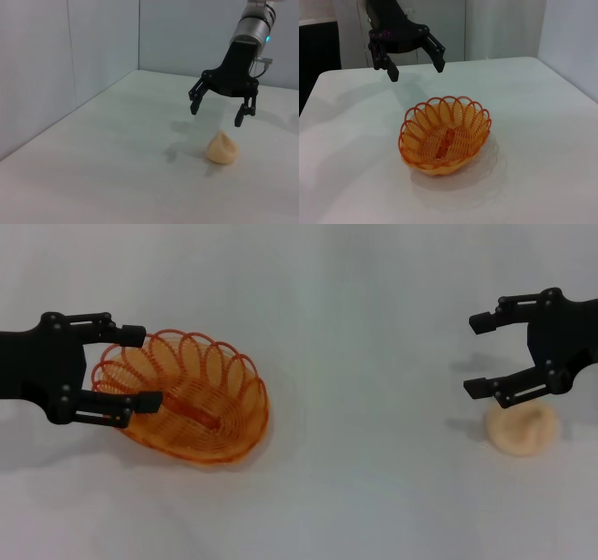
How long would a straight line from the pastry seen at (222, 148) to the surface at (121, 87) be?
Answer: approximately 16.9 in
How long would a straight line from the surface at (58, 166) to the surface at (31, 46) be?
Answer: approximately 8.3 in
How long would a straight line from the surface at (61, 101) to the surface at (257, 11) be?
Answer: approximately 16.6 in
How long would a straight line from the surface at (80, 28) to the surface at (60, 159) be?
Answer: approximately 11.4 in
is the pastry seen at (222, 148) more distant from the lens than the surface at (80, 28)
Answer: no
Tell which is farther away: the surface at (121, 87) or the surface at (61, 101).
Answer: the surface at (121, 87)
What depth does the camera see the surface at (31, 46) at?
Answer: approximately 19.6 in
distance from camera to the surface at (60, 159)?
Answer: approximately 19.5 in
